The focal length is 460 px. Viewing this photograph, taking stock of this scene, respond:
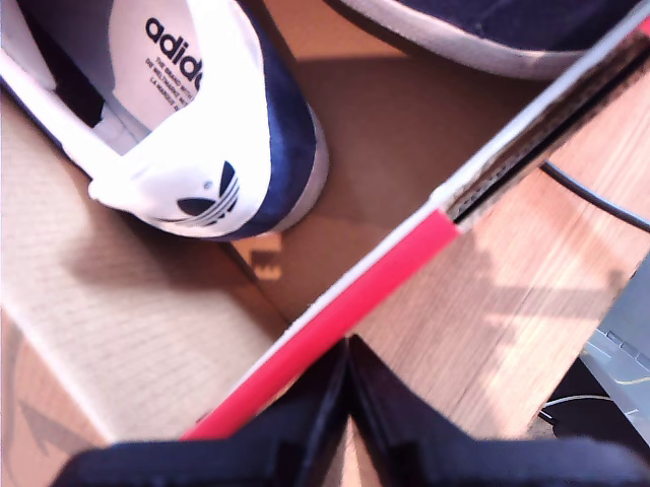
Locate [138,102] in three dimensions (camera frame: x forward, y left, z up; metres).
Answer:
(0.189, 0.081, 0.062)

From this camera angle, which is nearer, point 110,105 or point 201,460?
point 201,460

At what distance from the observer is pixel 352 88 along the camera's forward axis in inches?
7.64

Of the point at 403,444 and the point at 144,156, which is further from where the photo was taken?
the point at 144,156

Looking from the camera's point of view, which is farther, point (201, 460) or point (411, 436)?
point (411, 436)

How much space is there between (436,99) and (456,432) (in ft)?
0.47

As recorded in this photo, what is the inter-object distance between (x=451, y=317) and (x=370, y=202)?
5.9 cm

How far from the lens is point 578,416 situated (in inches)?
28.57

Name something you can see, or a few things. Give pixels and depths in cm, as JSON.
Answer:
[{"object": "shoe", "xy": [218, 131], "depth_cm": 12.6}]

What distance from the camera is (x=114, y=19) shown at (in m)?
0.18

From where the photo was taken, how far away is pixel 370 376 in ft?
0.34

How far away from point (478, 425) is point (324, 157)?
128mm

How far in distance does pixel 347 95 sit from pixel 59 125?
108 mm

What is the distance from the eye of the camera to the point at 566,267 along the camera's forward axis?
18.0 cm

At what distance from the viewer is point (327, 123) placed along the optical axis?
198mm

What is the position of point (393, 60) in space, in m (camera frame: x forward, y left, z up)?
(0.189, -0.023, 0.079)

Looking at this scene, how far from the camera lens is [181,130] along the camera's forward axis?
0.403ft

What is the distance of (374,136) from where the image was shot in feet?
0.64
